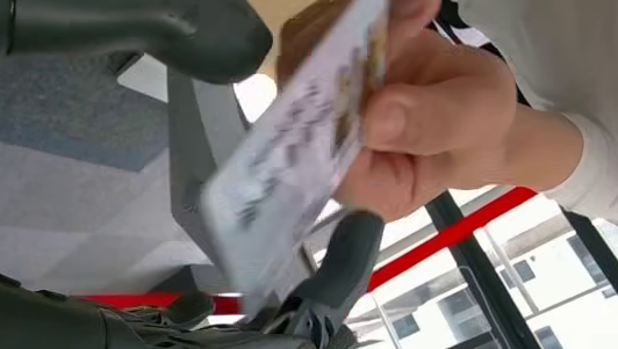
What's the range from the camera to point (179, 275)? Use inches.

124.4

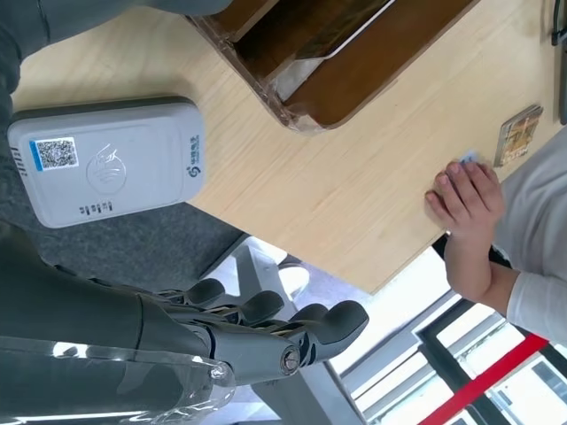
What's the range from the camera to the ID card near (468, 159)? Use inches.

21.3

